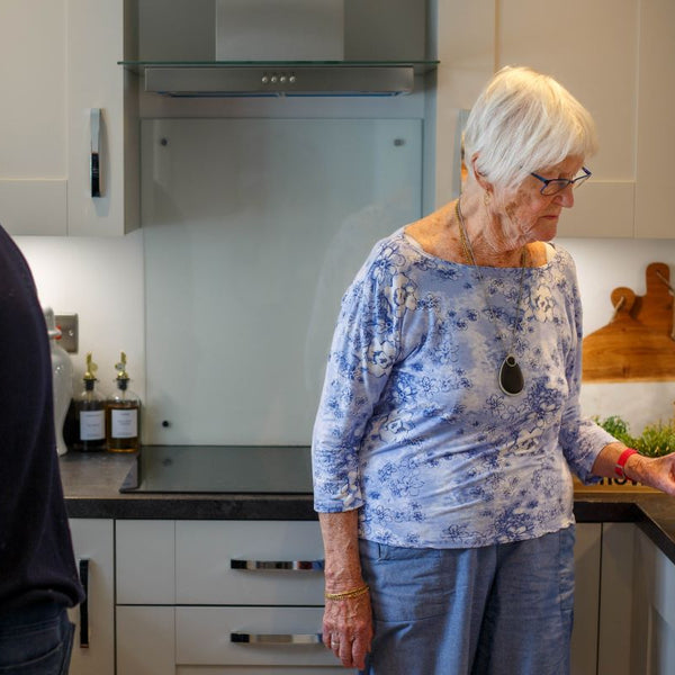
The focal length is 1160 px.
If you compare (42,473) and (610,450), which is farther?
(610,450)

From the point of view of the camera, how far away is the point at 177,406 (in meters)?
2.88

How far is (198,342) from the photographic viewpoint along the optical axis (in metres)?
2.86

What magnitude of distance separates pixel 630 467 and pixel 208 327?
1.23 metres

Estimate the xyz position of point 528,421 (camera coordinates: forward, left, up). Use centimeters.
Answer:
(182, -30, -13)

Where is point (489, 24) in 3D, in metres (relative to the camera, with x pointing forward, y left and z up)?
(2.43, -0.32, 0.66)

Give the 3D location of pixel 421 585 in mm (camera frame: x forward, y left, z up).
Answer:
(1793, -130, -383)

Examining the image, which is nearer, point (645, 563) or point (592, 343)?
point (645, 563)

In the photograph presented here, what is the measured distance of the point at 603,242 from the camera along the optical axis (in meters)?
2.83

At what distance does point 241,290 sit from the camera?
2844 millimetres

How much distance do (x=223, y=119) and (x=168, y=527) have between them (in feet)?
3.35

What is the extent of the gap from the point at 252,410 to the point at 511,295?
3.84ft

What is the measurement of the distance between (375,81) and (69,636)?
147cm

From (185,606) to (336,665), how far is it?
0.34 m

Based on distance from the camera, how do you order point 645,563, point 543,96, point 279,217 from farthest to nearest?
point 279,217, point 645,563, point 543,96

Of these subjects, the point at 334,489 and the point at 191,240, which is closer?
the point at 334,489

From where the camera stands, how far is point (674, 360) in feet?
9.32

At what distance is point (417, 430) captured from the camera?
1.79 metres

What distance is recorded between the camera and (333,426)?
1798 millimetres

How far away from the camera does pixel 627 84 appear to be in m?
2.47

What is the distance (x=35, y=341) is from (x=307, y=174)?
5.54 feet

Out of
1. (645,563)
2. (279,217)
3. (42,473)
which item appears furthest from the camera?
(279,217)

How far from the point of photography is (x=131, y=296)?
2855 mm
